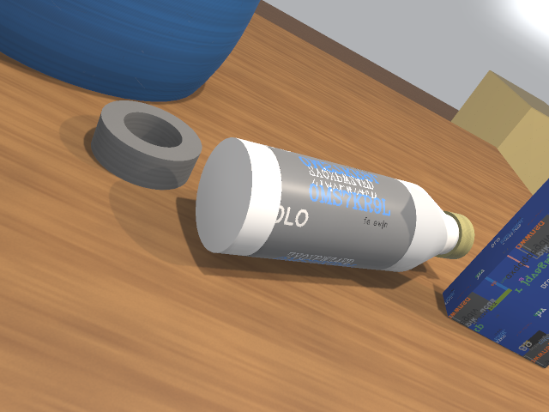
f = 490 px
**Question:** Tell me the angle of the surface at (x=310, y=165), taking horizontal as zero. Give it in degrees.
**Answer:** 2

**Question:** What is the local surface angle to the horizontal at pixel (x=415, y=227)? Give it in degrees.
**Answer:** 52

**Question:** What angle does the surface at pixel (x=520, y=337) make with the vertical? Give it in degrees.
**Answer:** 0

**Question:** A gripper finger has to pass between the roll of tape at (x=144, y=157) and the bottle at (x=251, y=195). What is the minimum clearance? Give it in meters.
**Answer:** 0.012

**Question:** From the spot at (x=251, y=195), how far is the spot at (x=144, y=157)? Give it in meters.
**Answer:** 0.067

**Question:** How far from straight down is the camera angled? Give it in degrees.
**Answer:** 61

